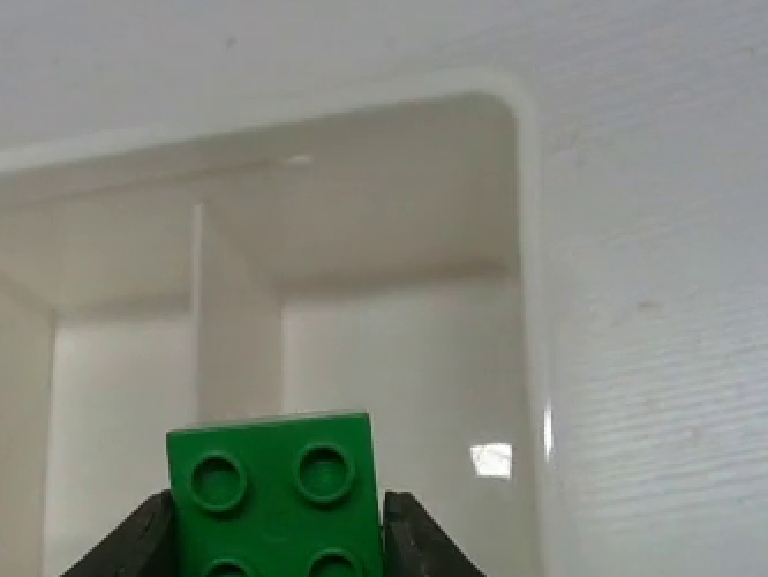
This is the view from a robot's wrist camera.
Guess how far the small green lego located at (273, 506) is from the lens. 13.7 centimeters
